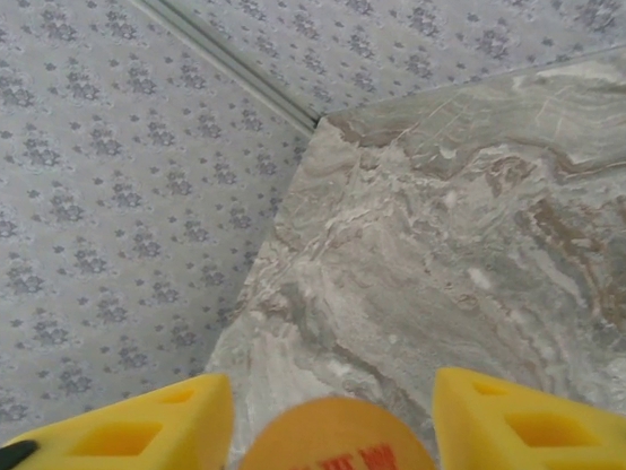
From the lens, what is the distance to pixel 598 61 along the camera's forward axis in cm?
43.3

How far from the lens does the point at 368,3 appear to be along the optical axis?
53.4 cm

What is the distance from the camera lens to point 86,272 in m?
0.689

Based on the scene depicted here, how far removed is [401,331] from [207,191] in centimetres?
46.2

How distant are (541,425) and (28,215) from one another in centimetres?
72.5

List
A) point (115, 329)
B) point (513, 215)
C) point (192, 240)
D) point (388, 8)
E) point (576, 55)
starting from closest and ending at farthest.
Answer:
point (513, 215), point (576, 55), point (388, 8), point (115, 329), point (192, 240)

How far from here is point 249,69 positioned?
2.604ft

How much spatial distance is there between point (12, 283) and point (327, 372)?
0.464m

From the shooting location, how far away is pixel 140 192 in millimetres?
726

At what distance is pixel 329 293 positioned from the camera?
59.0cm

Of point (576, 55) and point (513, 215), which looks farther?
point (576, 55)

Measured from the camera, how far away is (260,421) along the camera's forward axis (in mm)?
577

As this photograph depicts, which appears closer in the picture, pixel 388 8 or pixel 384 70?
pixel 388 8

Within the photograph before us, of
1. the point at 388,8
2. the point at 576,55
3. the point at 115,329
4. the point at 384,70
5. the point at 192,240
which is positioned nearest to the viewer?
the point at 576,55

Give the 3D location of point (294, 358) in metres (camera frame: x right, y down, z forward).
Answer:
(-0.024, 0.162, 0.583)

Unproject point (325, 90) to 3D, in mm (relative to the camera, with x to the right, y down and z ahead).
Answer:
(23, -256, 776)

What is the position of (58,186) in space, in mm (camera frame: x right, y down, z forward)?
(-376, -71, 658)

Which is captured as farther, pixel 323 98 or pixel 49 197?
pixel 323 98

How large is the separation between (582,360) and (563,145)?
0.211 meters

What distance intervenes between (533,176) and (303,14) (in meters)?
0.384

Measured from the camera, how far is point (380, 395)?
1.500 ft

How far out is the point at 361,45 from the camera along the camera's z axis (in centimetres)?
61.7

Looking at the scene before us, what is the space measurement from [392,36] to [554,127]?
24.7 centimetres
